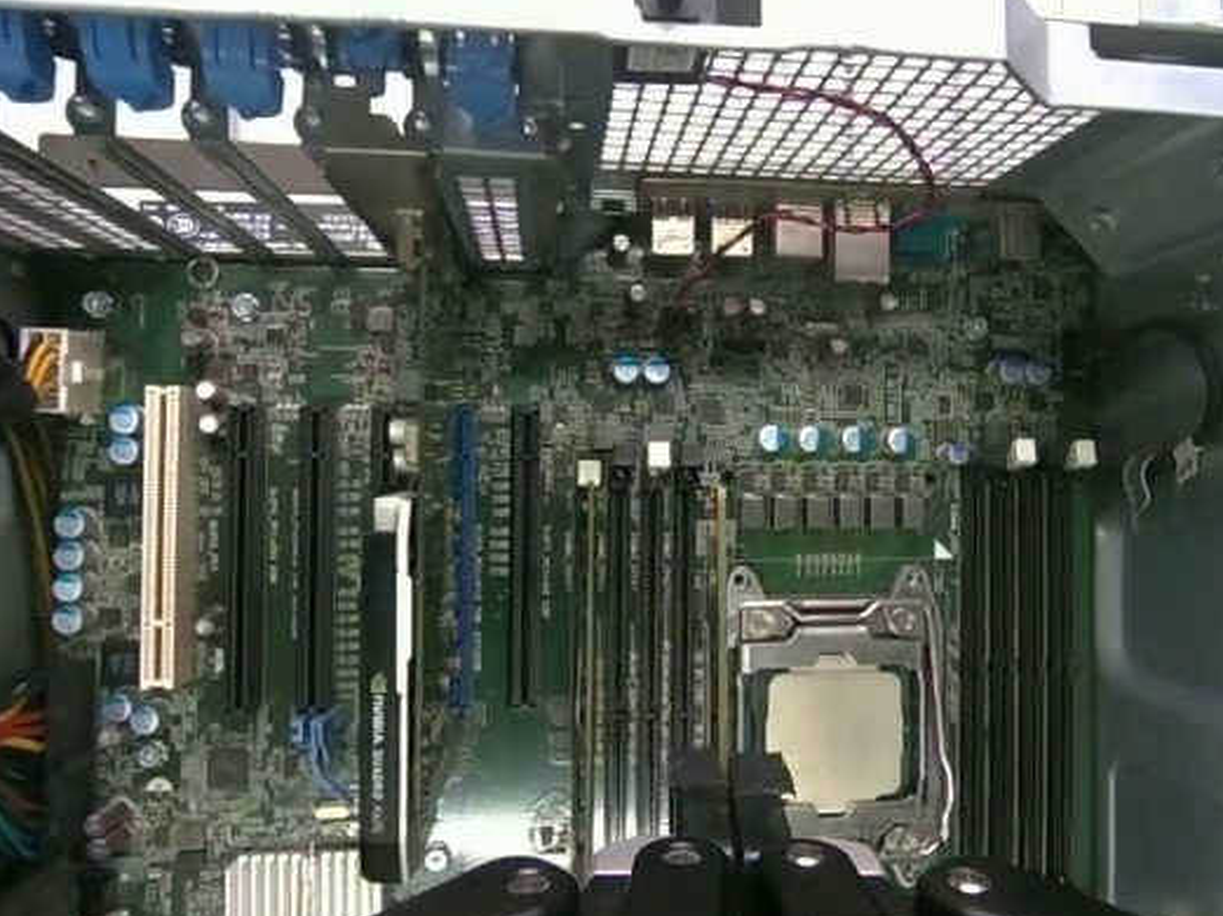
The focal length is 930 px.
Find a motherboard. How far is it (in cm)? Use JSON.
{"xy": [437, 546], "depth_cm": 22.9}
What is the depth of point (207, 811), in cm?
27.2
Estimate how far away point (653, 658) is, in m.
0.286
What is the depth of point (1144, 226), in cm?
23.1
